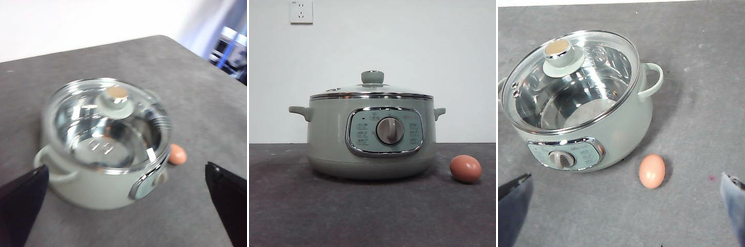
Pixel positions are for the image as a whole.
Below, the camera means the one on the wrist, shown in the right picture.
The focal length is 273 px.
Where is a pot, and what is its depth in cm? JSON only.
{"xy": [585, 129], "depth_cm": 39.1}
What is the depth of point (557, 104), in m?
0.557
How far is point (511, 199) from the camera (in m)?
0.104
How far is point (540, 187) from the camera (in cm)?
49.9
